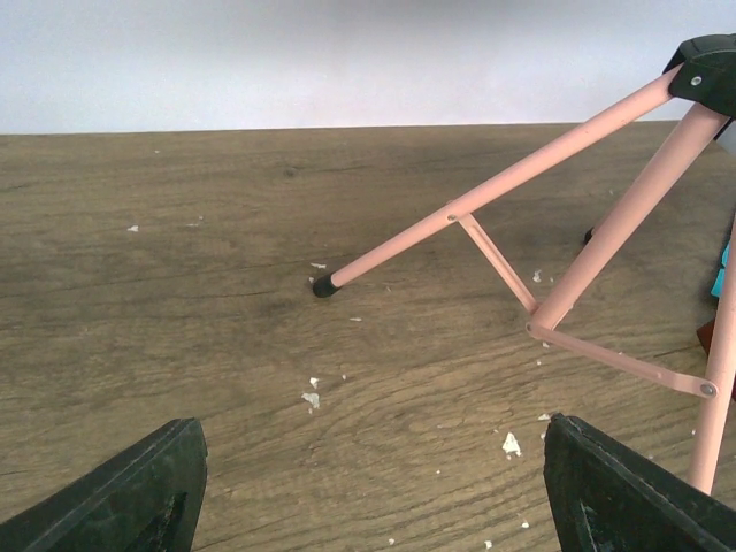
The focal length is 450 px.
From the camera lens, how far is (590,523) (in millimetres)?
79

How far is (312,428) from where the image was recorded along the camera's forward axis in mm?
344

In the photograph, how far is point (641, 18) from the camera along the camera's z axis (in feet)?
1.997

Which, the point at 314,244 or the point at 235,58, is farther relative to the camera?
the point at 235,58

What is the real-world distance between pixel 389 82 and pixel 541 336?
382 millimetres

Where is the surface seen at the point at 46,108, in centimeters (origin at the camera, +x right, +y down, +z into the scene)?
(-35.7, -18.8, 48.8)

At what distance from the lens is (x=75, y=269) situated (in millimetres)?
398

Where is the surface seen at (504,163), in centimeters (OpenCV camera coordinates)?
(18.0, -15.8, 61.4)

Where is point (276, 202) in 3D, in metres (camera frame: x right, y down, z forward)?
(-0.105, -0.084, 0.494)

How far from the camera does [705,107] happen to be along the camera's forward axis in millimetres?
230

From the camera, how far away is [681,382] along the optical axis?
279 millimetres

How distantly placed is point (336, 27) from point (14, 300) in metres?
0.420

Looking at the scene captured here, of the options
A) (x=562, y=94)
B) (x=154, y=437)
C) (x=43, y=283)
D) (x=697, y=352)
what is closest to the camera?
(x=154, y=437)

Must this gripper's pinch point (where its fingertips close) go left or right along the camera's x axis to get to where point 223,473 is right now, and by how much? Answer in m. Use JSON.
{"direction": "left", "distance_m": 0.105}

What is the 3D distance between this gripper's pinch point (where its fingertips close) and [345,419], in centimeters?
26.9

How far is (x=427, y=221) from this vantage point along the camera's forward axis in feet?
1.092

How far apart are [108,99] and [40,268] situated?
0.218 meters

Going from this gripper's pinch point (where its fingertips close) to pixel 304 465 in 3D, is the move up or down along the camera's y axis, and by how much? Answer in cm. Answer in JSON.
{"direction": "down", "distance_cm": 10.0}

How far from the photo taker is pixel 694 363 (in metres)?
0.444

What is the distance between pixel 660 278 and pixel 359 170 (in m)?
0.376

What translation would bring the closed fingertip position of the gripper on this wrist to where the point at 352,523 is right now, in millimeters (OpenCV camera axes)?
(-14, 132, 212)

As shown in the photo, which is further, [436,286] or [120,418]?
[436,286]

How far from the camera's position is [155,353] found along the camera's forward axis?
36.1cm

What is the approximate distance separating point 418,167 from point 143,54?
1.091 feet

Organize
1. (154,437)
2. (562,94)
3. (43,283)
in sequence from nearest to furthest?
1. (154,437)
2. (43,283)
3. (562,94)

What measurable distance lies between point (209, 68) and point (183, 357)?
0.333 metres

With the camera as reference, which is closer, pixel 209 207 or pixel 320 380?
pixel 320 380
